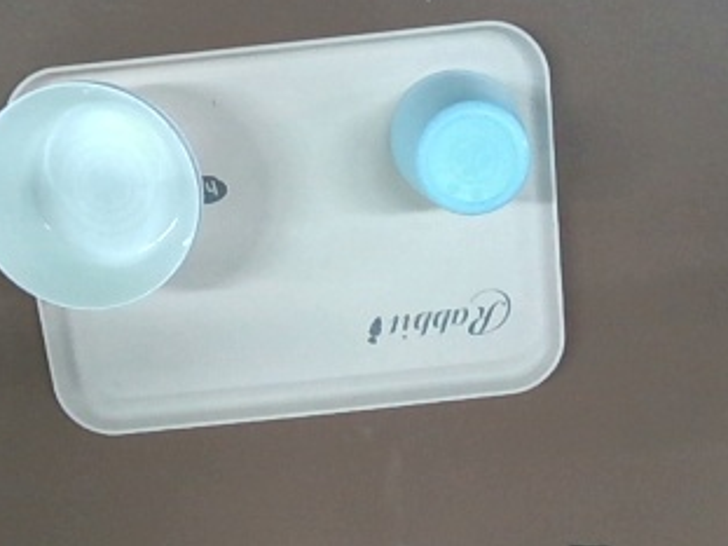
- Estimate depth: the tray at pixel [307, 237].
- Approximately 534 millimeters.
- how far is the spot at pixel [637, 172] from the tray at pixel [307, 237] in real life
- Approximately 197 millimeters.
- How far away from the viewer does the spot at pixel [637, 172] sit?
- Approximately 529 millimeters.
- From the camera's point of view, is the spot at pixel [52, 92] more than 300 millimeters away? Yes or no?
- Yes.
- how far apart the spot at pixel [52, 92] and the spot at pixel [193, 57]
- Approximately 82 millimeters.
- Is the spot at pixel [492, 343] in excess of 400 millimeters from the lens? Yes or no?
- Yes.
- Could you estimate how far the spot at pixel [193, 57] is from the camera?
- Approximately 504 millimeters.
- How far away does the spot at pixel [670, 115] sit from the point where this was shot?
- Approximately 521 millimeters.
